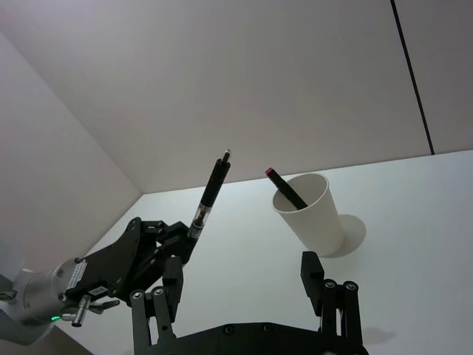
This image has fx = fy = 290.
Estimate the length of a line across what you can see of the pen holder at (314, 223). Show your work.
True size ≈ 12.7 cm
Opposite edges: (289, 180), (341, 244)
Size in pixels = sqrt((341 - 289)^2 + (244 - 180)^2) = 82 px
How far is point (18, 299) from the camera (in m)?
0.300
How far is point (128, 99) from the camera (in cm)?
77.4
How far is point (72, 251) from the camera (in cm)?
90.8
